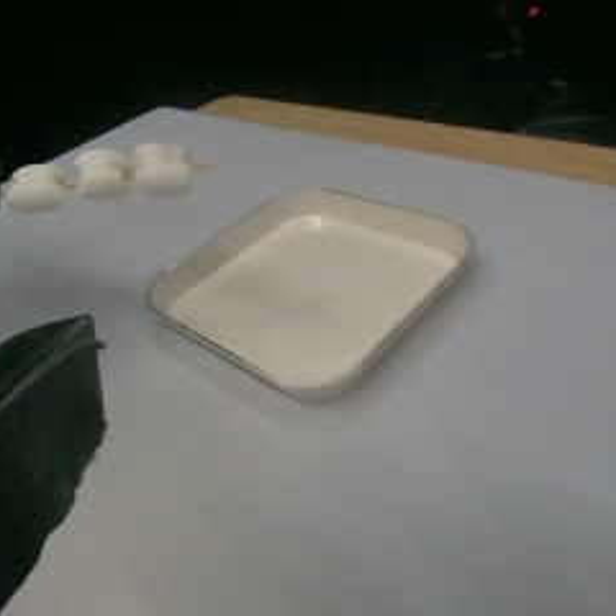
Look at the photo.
In reality, the marshmallow at pixel <37, 191> is 0.02 metres wide.
Seen from the camera, the marshmallow at pixel <37, 191> lies at a depth of 0.24 metres.
The segment joining the marshmallow at pixel <37, 191> and the white tray at pixel <301, 291> has a length of 0.15 metres.
